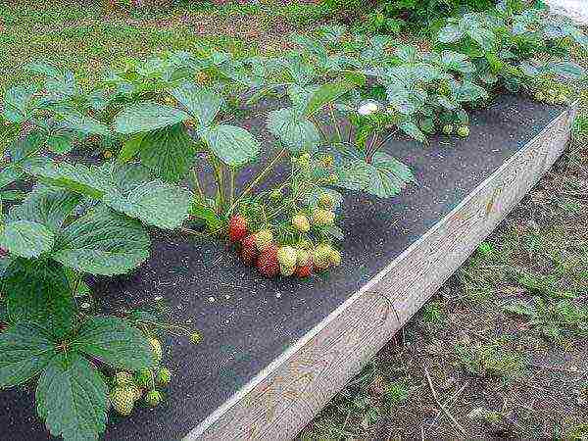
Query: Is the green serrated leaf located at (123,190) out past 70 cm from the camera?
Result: Yep.
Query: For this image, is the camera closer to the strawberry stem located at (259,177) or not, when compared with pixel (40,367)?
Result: Nope.
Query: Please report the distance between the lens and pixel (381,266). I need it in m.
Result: That's 1.457 m.
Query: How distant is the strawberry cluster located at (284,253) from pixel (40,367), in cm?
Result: ~37.9 cm
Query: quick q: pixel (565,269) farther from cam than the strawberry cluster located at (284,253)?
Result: Yep.
